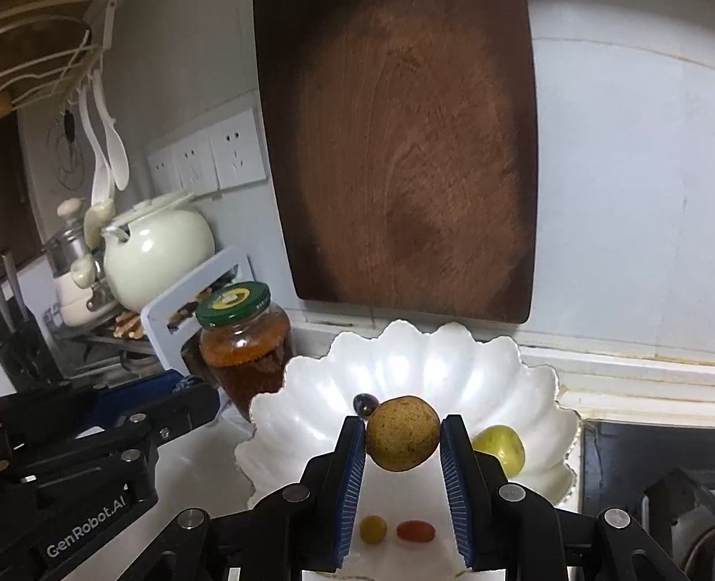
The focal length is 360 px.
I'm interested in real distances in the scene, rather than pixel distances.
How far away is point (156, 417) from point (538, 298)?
1.107ft

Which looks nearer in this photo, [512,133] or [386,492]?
[512,133]

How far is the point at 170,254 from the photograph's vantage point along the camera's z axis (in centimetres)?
37.8

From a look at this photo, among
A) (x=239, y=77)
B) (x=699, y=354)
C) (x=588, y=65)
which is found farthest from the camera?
(x=239, y=77)

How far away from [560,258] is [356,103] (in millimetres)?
237

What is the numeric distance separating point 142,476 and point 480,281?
29.8 cm

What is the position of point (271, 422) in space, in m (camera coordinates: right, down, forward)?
(-0.083, 0.121, 0.311)

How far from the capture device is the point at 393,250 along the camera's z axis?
1.125 ft

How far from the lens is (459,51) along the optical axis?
0.760 feet

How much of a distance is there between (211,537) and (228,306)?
0.291 meters

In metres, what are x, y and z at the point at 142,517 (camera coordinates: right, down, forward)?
(-0.242, 0.229, 0.272)

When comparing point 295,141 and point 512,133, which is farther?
point 295,141

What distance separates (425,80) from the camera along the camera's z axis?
256 millimetres

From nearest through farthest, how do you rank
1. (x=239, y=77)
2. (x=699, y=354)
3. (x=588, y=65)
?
(x=588, y=65) < (x=699, y=354) < (x=239, y=77)

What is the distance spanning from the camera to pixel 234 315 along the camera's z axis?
0.322 m

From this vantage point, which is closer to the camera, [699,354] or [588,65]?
[588,65]

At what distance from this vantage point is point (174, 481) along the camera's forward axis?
317mm

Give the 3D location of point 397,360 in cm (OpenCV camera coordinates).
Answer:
(4.4, 7.6, 38.2)

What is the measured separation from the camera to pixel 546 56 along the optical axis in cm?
22.1

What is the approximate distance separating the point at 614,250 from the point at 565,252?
0.050 meters

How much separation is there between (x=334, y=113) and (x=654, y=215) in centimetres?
30.9

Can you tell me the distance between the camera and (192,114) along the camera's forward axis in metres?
0.410

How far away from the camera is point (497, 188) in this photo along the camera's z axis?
26.9cm
